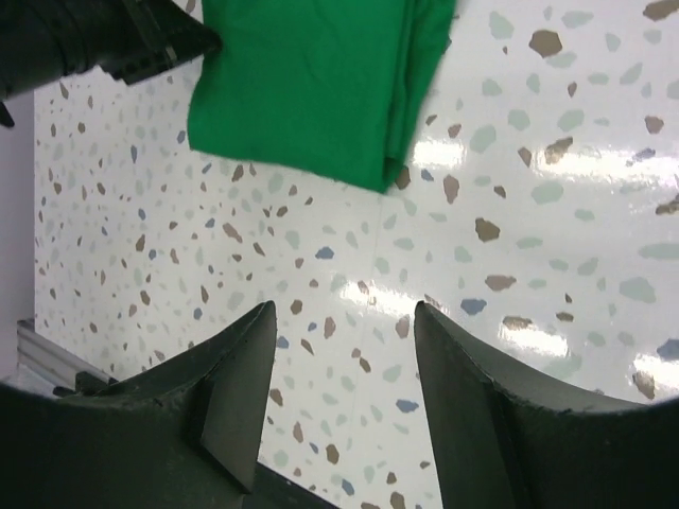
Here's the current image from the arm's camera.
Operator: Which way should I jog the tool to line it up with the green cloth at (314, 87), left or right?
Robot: left
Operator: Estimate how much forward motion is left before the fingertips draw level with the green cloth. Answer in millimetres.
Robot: 253
